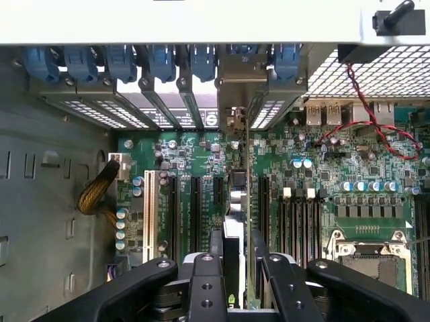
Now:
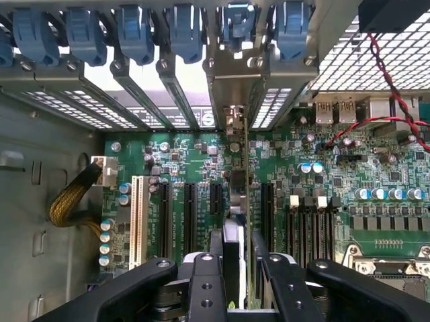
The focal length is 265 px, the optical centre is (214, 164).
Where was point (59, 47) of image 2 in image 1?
[97, 67]
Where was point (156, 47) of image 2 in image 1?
[177, 67]
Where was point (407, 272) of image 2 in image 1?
[382, 252]
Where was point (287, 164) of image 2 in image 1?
[281, 159]
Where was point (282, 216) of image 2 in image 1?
[276, 205]
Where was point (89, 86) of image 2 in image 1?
[118, 97]
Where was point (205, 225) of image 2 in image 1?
[209, 213]
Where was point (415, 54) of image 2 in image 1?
[386, 72]
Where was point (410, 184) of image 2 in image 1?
[386, 178]
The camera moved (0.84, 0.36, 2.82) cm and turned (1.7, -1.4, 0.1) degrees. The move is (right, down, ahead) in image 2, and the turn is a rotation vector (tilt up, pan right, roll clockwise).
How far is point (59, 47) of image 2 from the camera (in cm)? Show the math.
Match in image 1: (97, 67)
Lens distortion: small
Without the rotation = (97, 67) rotated by (-1.7, 1.4, -0.1) degrees = (106, 77)
Parallax in x = 106 - 59 = 47 px
Pixels from centre = 106 - 214 = -108 px
Depth = (focal length × move right - pixels from centre × move ahead) / parallax = (265 × 0.84 - (-108) × 2.82) / 47 = (222.6 - (-304.56)) / 47 = 527.16 / 47 = 11.2 cm
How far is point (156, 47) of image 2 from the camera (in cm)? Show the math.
Match in image 1: (177, 67)
Lens distortion: small
Without the rotation = (177, 67) rotated by (-1.7, 1.4, -0.1) degrees = (184, 76)
Parallax in y = 76 - 47 = 29 px
Pixels from centre = 76 - 164 = -88 px
Depth = (focal length × move down - pixels from centre × move ahead) / parallax = (265 × 0.36 - (-88) × 2.82) / 29 = (95.4 - (-248.16)) / 29 = 343.56 / 29 = 11.8 cm
